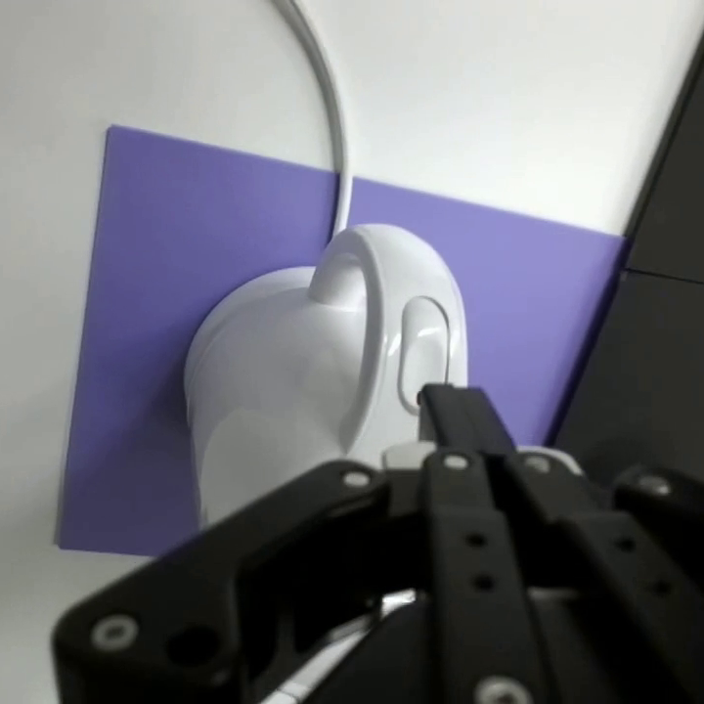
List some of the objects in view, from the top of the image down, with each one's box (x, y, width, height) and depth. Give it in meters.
- purple square mat: [58, 127, 564, 428], 0.370 m
- white electric kettle: [185, 225, 282, 298], 0.279 m

